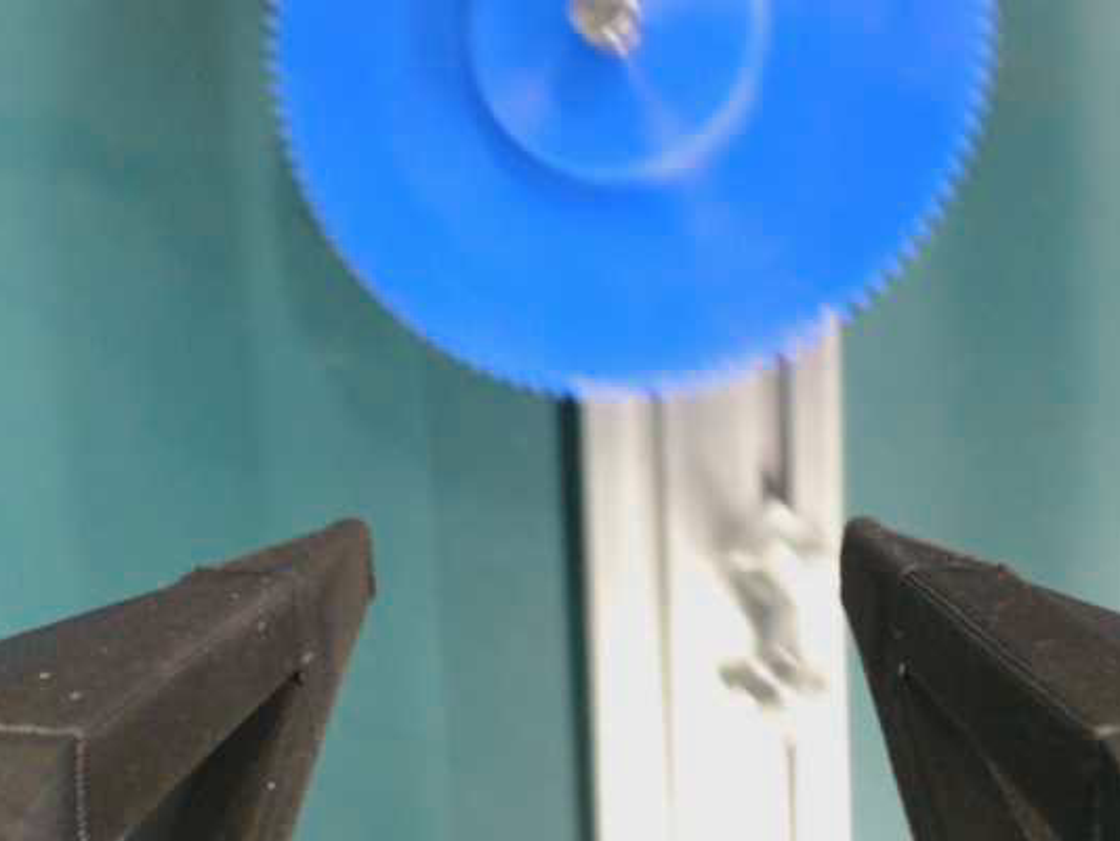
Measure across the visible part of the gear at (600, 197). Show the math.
Physical span ≈ 14.1 cm
Edges: (307, 197), (944, 197)
Apparent span = 944 - 307 = 637 px
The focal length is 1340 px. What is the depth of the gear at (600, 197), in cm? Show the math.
Distance from the camera = focal length × physical span / apparent span = 1340 × 14.1 / 637 = 29.7 cm
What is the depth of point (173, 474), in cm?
36.0
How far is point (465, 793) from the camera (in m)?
0.357
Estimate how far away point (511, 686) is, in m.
0.353
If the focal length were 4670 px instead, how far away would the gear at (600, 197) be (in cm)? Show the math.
Distance from the camera = focal length × physical span / apparent span = 4670 × 14.1 / 637 = 103.4 cm
